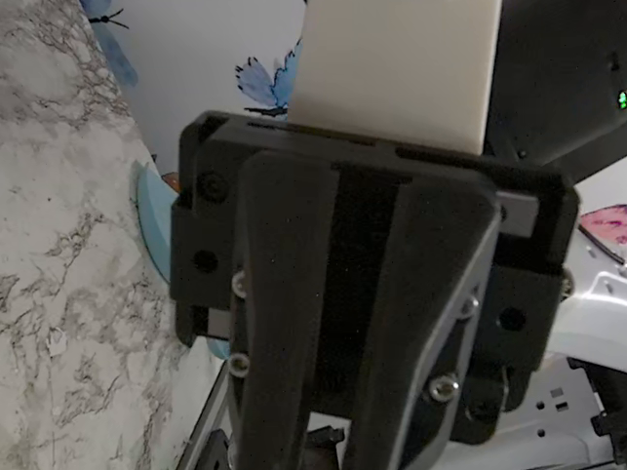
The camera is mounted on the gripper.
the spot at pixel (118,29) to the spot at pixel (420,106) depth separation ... 62 centimeters
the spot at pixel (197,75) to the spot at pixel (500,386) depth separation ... 60 centimeters
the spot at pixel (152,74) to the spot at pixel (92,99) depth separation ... 11 centimeters
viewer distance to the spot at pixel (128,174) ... 67 centimeters
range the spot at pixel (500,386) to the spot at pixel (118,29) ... 70 centimeters
